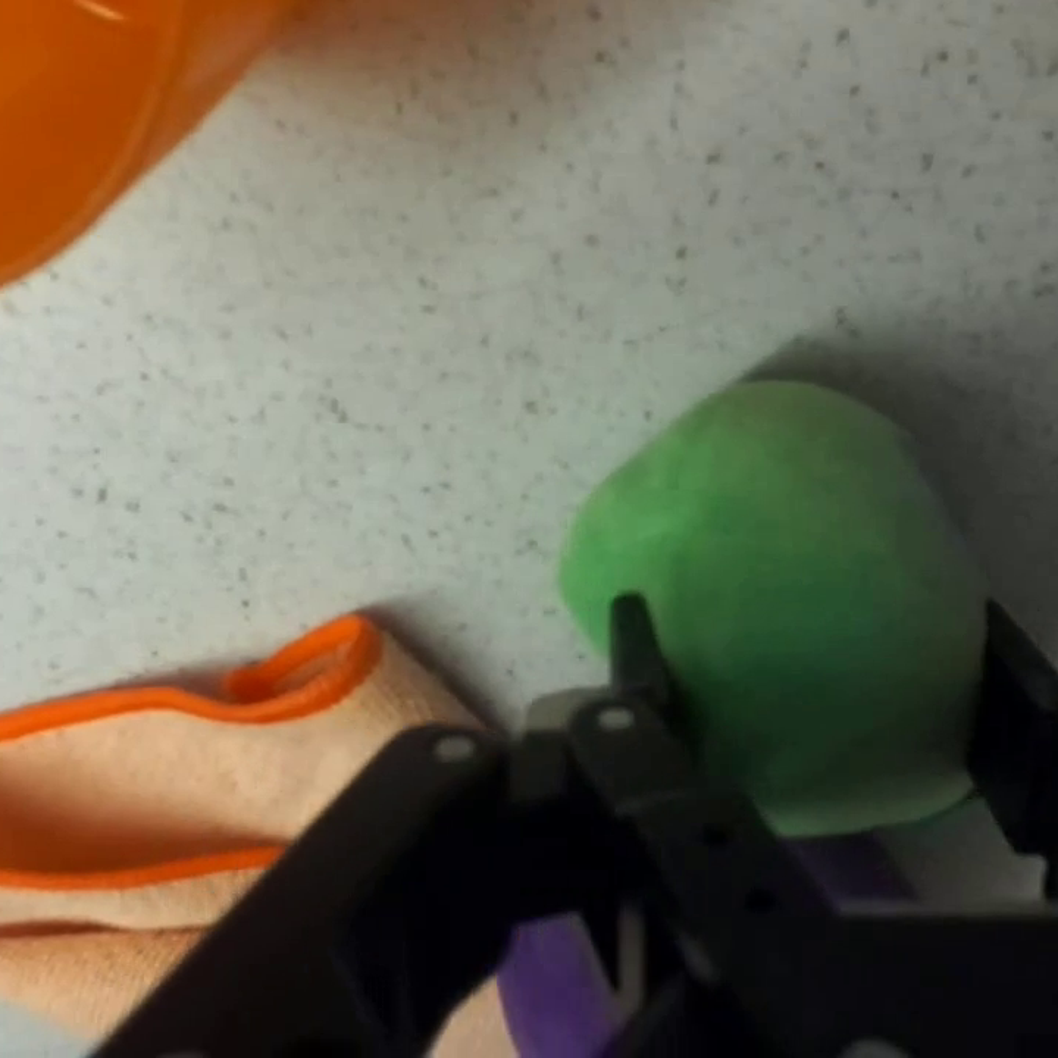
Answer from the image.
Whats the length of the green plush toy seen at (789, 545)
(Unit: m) about 0.07 m
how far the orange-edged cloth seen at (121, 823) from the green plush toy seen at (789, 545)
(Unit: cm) about 17 cm
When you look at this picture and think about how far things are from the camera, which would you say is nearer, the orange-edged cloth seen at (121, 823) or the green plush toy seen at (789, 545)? the green plush toy
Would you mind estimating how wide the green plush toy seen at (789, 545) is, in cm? about 5 cm
